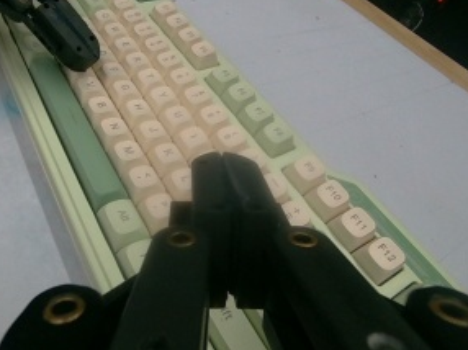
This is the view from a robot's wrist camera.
If the green spacebar gets towed away from the middle of the image, which side goes first, right or left?
Left
If I flick the green spacebar sideways toward whichever left-or-right border of the image is closest, does it go right or left?
Left
